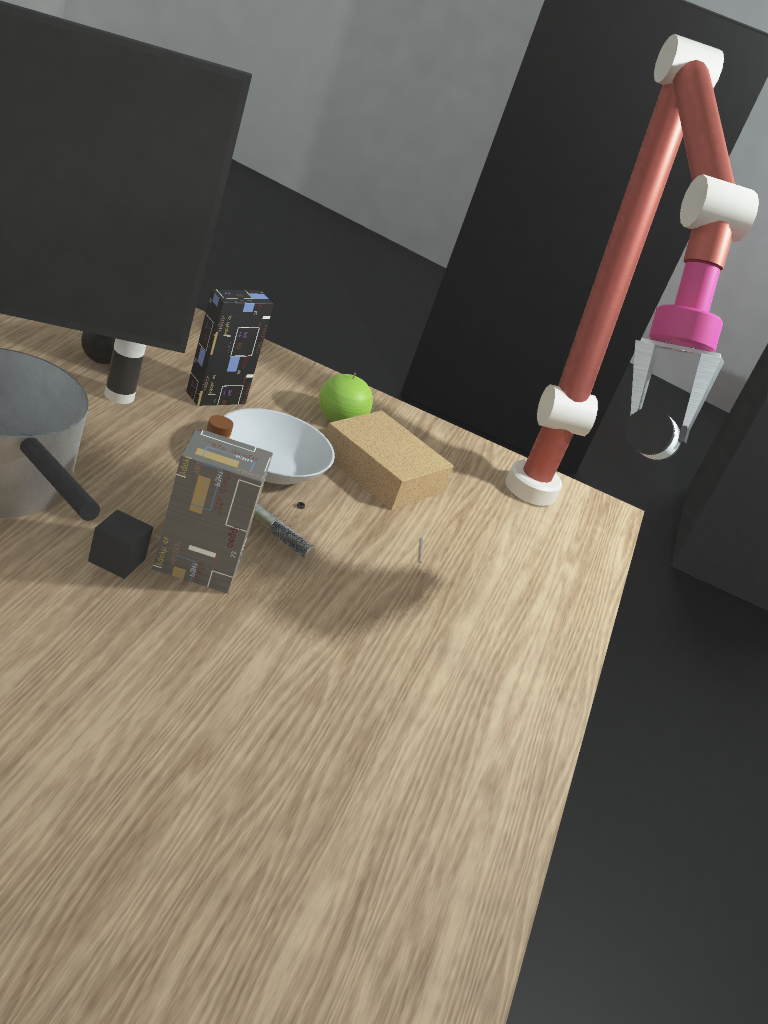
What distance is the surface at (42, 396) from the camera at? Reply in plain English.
As far as I can tell, the surface at (42, 396) is 1.43 metres from the camera.
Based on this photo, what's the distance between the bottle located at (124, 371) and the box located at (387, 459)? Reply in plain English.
The distance separating the bottle located at (124, 371) and the box located at (387, 459) is roughly 0.39 metres.
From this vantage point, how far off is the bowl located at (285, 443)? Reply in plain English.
The bowl located at (285, 443) has a depth from the camera of 1.63 metres.
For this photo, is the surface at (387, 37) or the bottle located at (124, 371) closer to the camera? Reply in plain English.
Of the bottle located at (124, 371) and the surface at (387, 37), the one nearer the lens is the bottle located at (124, 371).
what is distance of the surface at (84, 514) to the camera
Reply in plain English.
As far as I can tell, the surface at (84, 514) is 1.15 metres from the camera.
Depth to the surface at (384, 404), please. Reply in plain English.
The estimated depth of the surface at (384, 404) from the camera is 1.85 metres.
